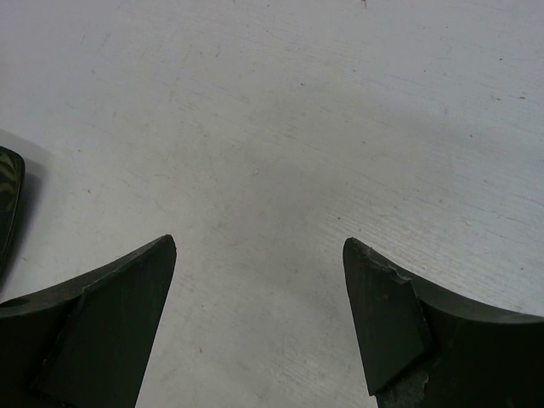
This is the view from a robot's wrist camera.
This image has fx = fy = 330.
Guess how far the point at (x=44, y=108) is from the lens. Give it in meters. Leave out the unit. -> 0.361
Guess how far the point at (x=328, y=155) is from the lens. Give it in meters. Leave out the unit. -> 0.272
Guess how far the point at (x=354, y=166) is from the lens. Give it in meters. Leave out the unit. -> 0.265
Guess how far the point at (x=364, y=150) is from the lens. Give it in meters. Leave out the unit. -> 0.266
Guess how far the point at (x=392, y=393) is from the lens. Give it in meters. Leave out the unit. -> 0.091
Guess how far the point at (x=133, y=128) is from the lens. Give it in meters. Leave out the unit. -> 0.326
